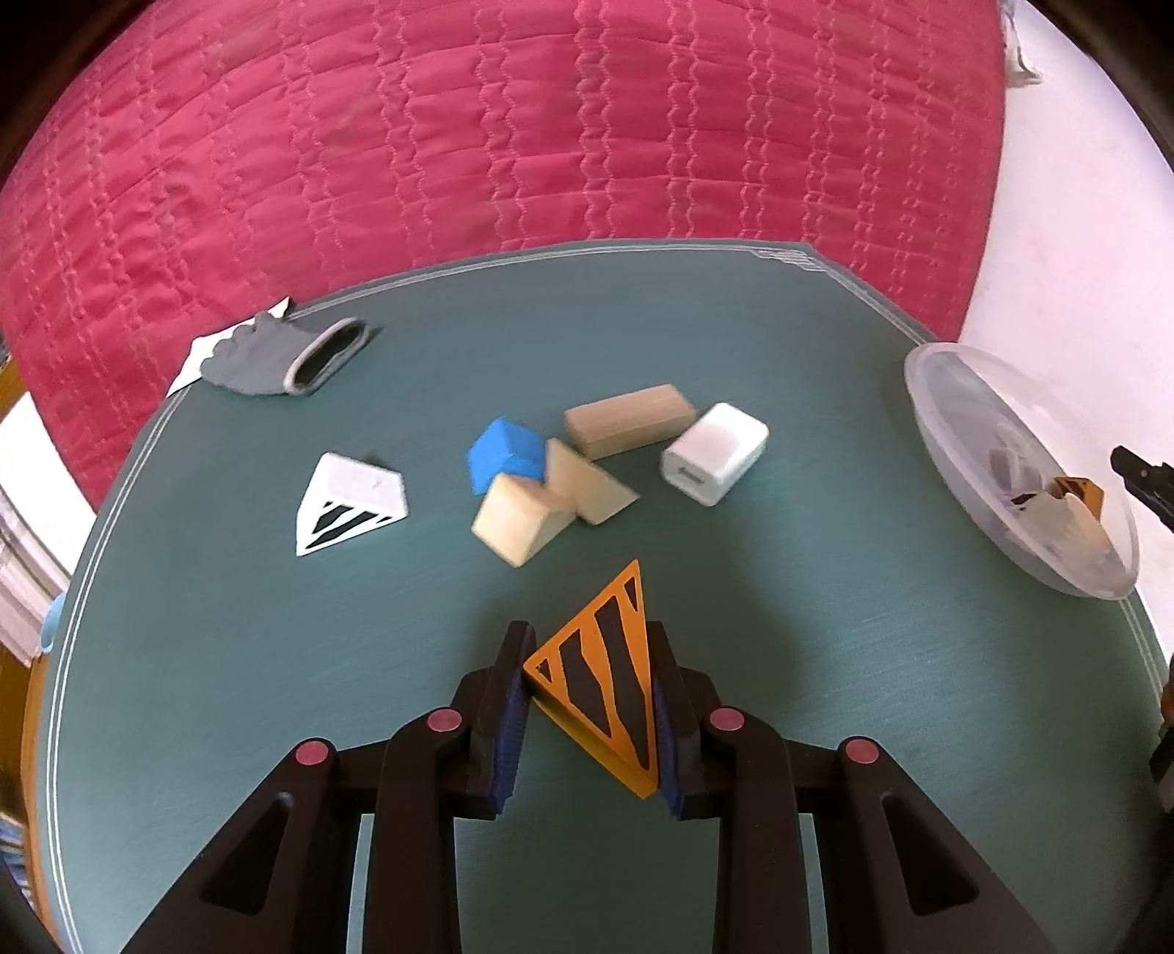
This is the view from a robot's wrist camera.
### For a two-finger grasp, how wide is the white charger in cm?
3.1 cm

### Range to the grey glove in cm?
28.4 cm

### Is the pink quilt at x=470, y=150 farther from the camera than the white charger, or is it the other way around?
the pink quilt

